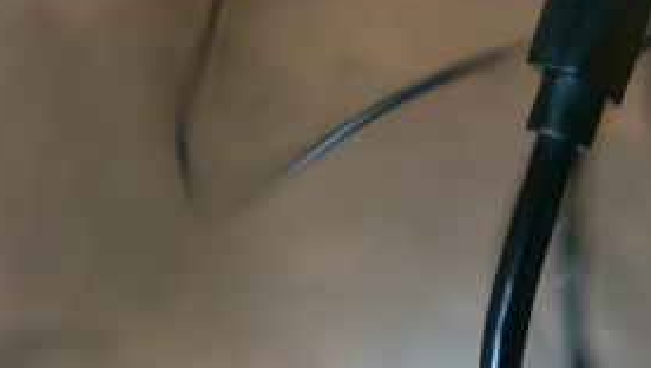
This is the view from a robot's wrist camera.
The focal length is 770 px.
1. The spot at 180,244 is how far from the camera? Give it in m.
0.452 metres.
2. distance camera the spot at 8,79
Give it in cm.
The spot at 8,79 sits about 53.3 centimetres away.
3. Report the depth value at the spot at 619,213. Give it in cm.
Maybe 33.8 centimetres.
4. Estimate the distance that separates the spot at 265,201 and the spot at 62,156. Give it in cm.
Estimated: 14.7 centimetres.
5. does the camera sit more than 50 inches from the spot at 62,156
No
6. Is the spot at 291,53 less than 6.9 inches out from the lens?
No
